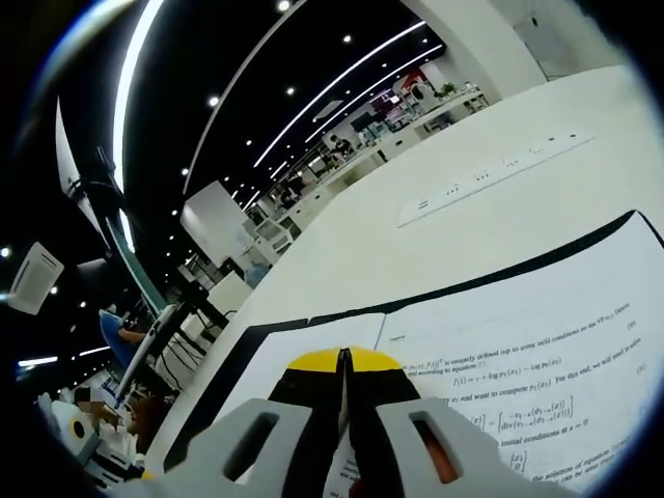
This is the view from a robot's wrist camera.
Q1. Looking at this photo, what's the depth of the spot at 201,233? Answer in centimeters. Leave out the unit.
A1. 394

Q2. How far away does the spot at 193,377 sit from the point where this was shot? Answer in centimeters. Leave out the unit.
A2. 35

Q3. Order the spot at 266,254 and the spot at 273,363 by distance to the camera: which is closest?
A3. spot at 273,363

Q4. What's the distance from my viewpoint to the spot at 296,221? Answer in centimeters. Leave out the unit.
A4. 280

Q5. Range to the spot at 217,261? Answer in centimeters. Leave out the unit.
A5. 420

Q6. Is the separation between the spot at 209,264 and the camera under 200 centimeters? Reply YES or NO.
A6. NO

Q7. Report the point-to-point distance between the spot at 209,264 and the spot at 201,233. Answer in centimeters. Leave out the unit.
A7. 88

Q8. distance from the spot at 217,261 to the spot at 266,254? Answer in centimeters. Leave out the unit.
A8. 168

